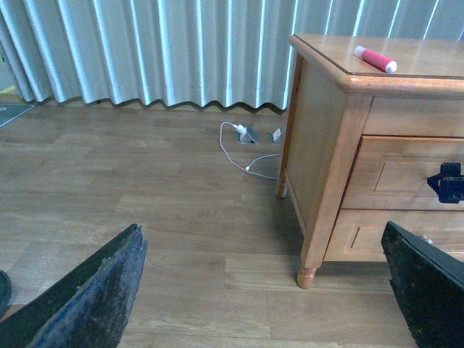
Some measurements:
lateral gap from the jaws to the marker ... 21.0 centimetres right
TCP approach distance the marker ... 38.7 centimetres
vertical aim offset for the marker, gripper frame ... 0.8 centimetres up
